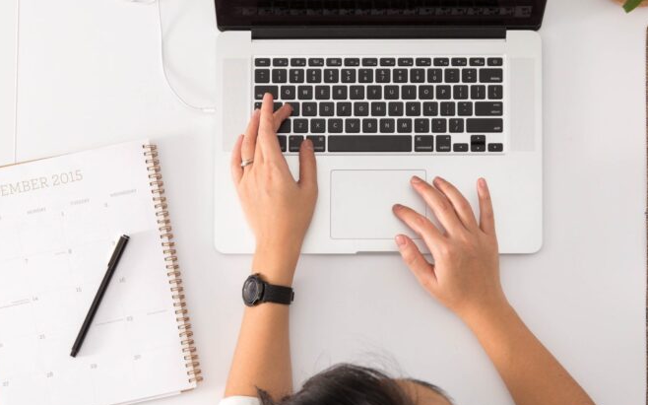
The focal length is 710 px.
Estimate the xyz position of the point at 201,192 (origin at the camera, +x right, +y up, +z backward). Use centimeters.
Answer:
(-14, 1, -81)

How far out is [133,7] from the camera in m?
0.83

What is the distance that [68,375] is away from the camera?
2.56 feet

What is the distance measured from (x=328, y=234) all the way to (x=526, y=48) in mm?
307

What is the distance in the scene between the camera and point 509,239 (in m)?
0.80

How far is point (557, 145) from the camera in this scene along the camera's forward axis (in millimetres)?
818

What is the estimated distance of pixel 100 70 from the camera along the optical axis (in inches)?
32.5

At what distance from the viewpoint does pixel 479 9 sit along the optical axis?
0.78m

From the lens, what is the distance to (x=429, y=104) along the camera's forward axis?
80 centimetres

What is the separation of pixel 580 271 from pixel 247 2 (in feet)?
1.57

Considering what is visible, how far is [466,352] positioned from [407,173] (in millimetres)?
208

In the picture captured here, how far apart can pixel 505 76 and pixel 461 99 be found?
56mm

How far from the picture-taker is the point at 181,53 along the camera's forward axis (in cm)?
83

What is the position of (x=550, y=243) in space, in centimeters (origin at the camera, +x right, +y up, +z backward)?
(26, -5, -81)

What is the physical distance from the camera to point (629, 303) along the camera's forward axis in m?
0.80

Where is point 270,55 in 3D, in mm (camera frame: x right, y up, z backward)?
(-61, 167, -798)

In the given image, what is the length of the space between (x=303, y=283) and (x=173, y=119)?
0.80 ft

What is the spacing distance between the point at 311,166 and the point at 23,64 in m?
0.36
